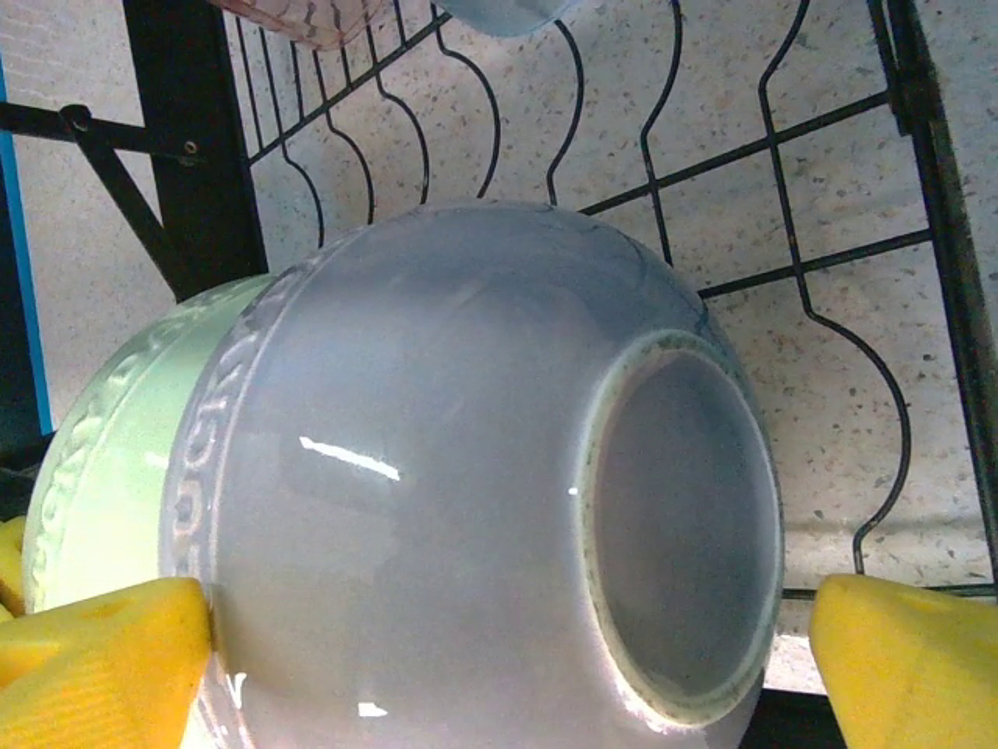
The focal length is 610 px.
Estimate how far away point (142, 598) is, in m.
0.081
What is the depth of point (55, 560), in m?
0.128
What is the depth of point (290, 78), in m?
0.324
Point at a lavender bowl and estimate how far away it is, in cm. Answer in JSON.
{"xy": [452, 500], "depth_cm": 8.3}
